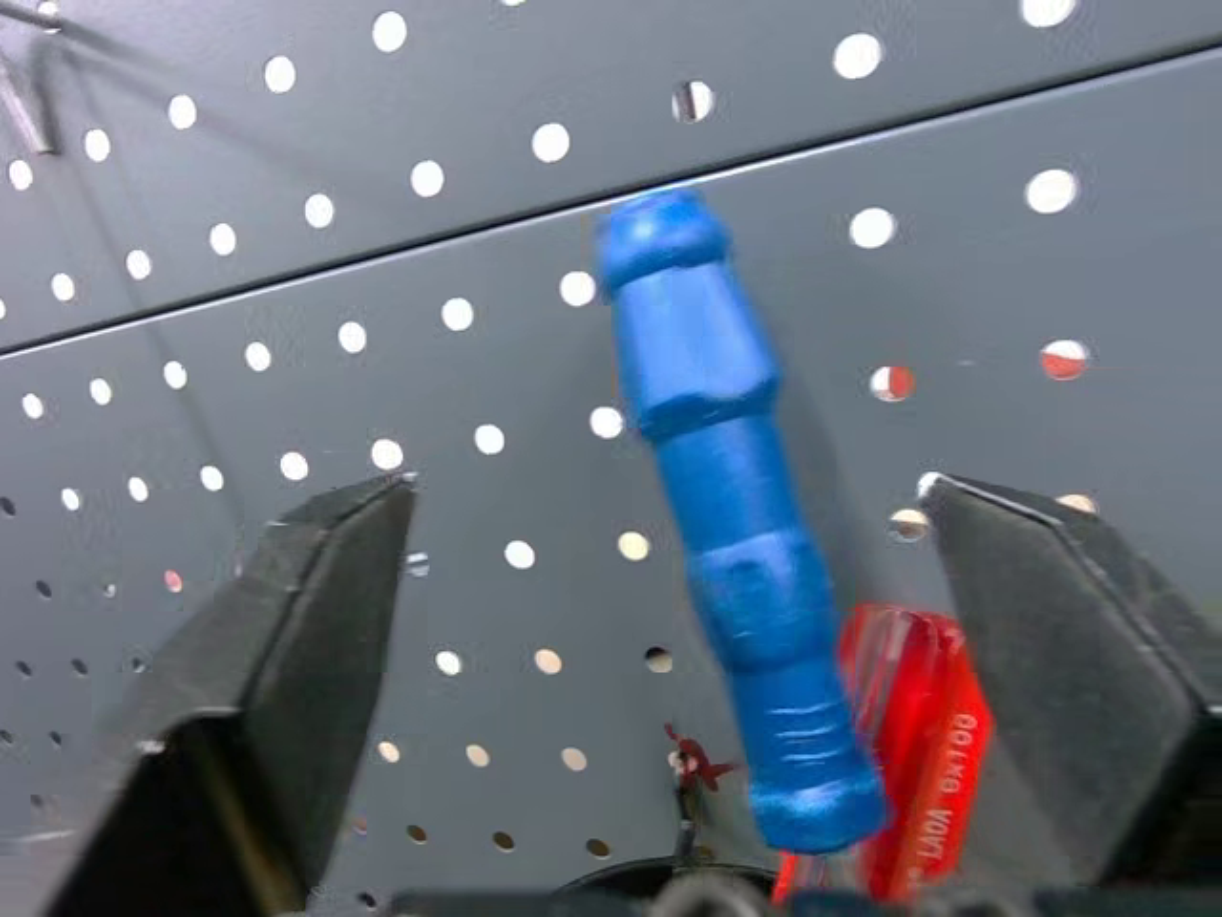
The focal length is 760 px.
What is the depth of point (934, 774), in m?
0.120
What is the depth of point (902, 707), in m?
0.121
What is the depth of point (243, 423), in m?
0.184
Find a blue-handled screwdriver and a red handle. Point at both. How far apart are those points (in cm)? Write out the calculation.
Blue-handled screwdriver: pixel (736, 516), depth ≈ 10.9 cm
Red handle: pixel (907, 747), depth ≈ 12.1 cm
Gap across the image ≈ 4.9 cm
Depth gap = 12.1 − 10.9 = 1.2 cm
Straight-line distance = √(gap across the image² + depth gap²) = √(4.9² + 1.2²) = 5.0 cm
